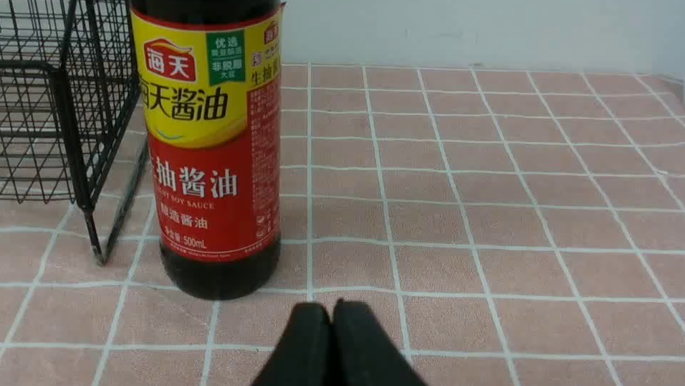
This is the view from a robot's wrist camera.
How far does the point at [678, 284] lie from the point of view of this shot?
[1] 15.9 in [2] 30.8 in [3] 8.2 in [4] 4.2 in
[1] 15.9 in
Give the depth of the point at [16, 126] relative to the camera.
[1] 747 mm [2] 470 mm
[2] 470 mm
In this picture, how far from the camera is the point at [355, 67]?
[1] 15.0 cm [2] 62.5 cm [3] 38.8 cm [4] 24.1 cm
[2] 62.5 cm
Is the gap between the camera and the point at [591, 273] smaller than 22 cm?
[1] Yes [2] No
[2] No
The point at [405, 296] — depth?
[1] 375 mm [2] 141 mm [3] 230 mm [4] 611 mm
[1] 375 mm
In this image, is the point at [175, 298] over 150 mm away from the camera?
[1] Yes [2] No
[1] Yes
